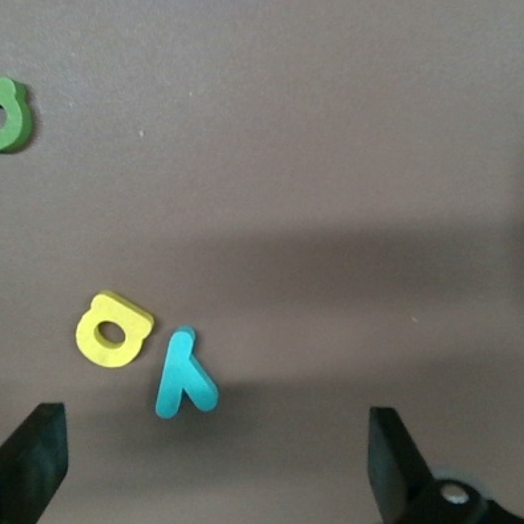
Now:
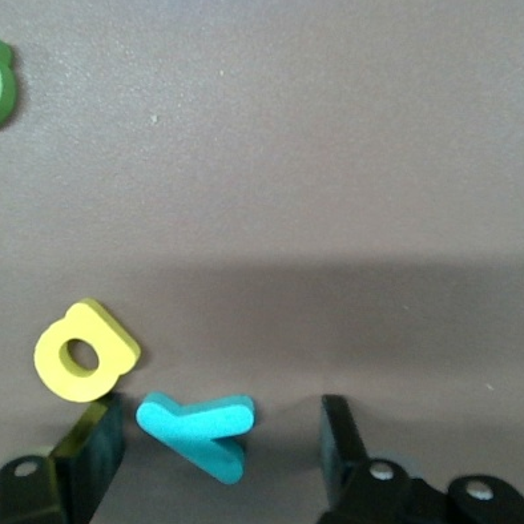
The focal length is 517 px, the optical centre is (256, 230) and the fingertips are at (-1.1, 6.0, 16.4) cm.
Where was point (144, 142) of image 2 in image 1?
[135, 152]
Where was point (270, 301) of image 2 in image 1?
[244, 269]
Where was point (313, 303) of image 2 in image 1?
[276, 268]
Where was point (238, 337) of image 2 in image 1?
[224, 301]
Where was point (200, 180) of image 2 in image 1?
[180, 178]
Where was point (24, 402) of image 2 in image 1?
[69, 367]
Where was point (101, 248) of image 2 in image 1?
[110, 238]
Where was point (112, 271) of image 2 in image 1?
[119, 254]
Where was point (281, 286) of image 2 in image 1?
[251, 257]
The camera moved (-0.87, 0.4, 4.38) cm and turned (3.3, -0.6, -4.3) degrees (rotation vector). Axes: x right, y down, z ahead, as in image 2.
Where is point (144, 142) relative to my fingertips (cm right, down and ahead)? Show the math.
Same point in image 1: (135, 152)
Lens distortion: small
Corrected for the turn = (135, 152) rotated by (-3.3, 0.6, 4.3) degrees = (147, 174)
Disparity in y = 174 - 142 = 32 px
Pixels from centre = 174 - 230 = -56 px
Depth = (focal length * move down - pixels from centre * move ahead) / disparity = (517 * 0.4 - (-56) * 4.38) / 32 = (206.8 - (-245.28)) / 32 = 452.08 / 32 = 14.1 cm
Right of the camera = (x - centre x) * depth / focal length = (144 - 256) * 14.1 / 517 = -3.1 cm
Down from the camera = (y - centre y) * depth / focal length = (142 - 230) * 14.1 / 517 = -2.4 cm
Offset = (right, down, depth) - fingertips = (-3.1, -2.4, 14.1) - (-1.1, 6.0, 16.4) = (-2.0, -8.4, -2.3) cm
If I closed now, would that point be between the fingertips? no
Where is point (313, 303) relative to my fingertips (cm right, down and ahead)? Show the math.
Same point in image 1: (276, 268)
Lens distortion: small
Corrected for the turn = (276, 268) rotated by (-3.3, 0.6, 4.3) degrees = (278, 300)
Disparity in x = 278 - 313 = -35 px
Pixels from centre = 278 - 256 = 22 px
Depth = (focal length * move right - pixels from centre * move ahead) / disparity = (517 * (-0.87) - 22 * 4.38) / (-35) = (-449.79 - 96.36) / (-35) = -546.15 / (-35) = 15.6 cm
Right of the camera = (x - centre x) * depth / focal length = (313 - 256) * 15.6 / 517 = 1.7 cm
Down from the camera = (y - centre y) * depth / focal length = (303 - 230) * 15.6 / 517 = 2.2 cm
Offset = (right, down, depth) - fingertips = (1.7, 2.2, 15.6) - (-1.1, 6.0, 16.4) = (2.8, -3.8, -0.8) cm
If I closed now, would that point be between the fingertips? no
